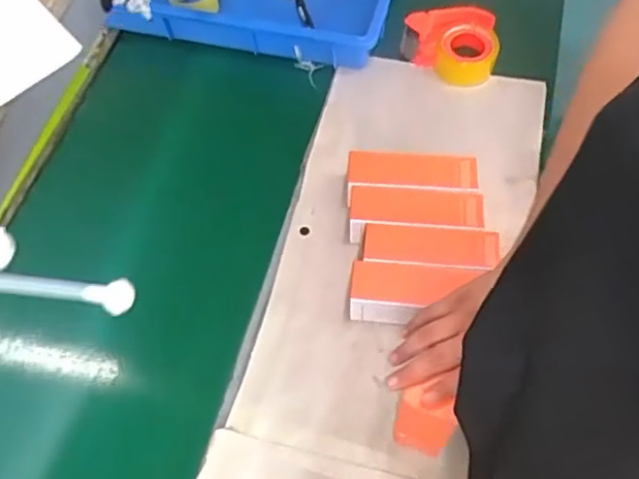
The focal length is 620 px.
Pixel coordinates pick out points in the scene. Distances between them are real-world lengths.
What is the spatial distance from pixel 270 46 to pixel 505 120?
0.398 m

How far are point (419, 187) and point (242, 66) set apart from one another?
1.300 ft

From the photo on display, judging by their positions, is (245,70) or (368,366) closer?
(368,366)

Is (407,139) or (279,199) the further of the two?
(279,199)

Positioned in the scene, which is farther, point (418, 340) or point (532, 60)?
point (532, 60)

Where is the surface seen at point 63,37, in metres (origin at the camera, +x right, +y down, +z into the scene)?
(-0.099, -0.078, 0.238)

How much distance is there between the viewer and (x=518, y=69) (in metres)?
1.150

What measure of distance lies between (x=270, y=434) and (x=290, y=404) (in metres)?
0.042

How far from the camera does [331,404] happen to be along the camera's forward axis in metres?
0.760

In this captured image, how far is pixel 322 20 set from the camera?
1098 millimetres

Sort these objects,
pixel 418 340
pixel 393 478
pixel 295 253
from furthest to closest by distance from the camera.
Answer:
pixel 295 253
pixel 393 478
pixel 418 340

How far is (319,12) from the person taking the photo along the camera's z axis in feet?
3.612

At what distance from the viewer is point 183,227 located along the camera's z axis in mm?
1045

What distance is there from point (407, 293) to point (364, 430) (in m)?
0.174

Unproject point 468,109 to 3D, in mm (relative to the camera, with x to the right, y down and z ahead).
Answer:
(232, -202, 962)

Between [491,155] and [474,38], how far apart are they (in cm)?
18.6

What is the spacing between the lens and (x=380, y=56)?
99.5 centimetres

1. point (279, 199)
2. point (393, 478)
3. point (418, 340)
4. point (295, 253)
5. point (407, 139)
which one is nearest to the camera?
point (418, 340)

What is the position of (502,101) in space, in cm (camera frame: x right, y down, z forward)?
(28.6, -21.6, 96.7)

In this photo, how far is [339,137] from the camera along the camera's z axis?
0.913 m

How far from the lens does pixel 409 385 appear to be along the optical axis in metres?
0.585

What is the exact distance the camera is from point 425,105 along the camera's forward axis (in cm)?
94.8

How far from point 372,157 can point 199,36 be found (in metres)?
0.421
